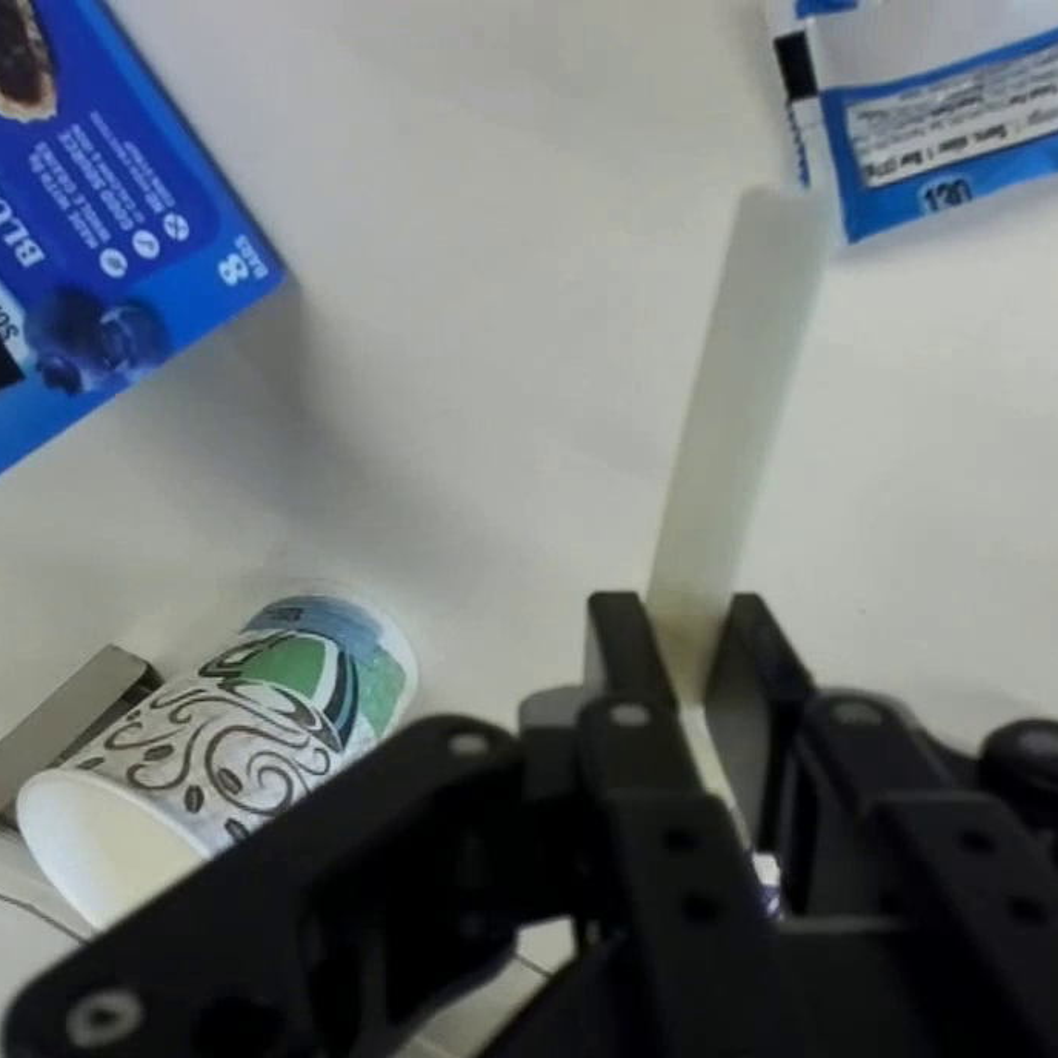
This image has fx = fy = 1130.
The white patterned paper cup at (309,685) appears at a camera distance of 13.7 inches.
